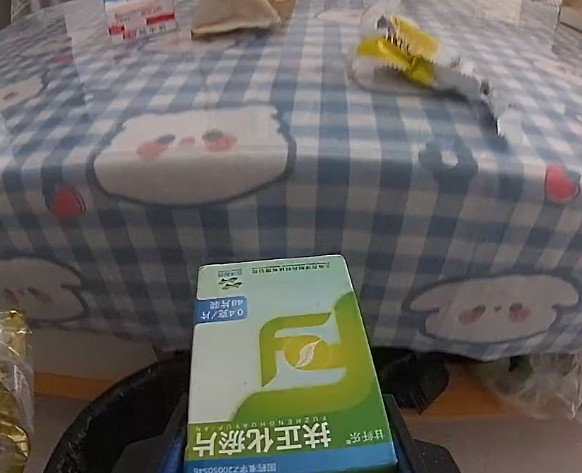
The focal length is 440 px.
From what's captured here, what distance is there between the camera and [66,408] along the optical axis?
1.884 ft

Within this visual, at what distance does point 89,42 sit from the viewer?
0.391 metres

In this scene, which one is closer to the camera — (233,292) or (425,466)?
(425,466)

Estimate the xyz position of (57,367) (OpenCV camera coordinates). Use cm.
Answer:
(-26.4, 13.9, 42.5)

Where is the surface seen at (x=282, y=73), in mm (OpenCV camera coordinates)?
(-6, -108, 276)

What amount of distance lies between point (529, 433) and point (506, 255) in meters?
0.462

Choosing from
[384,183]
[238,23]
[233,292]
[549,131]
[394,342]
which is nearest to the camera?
[233,292]

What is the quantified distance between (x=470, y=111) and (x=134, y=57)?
260mm

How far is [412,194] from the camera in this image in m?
0.208

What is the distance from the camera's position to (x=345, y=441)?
3.51 inches

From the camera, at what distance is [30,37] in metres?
0.481

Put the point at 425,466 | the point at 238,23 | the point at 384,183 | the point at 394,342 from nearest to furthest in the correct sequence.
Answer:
1. the point at 425,466
2. the point at 384,183
3. the point at 394,342
4. the point at 238,23

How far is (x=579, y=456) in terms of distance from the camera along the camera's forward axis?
0.487 meters

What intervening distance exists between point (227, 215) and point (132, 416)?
227 millimetres

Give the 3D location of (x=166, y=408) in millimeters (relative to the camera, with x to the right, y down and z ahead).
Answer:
(-113, 151, 357)

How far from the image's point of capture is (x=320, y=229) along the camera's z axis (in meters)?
0.228

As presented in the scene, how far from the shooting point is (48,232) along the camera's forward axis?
0.777ft

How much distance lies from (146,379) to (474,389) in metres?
0.328

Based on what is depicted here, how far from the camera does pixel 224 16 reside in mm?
328

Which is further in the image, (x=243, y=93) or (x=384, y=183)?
(x=243, y=93)

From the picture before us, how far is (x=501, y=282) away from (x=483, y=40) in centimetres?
25.6

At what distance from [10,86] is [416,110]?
1.132 feet

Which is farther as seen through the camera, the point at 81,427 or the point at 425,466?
the point at 81,427
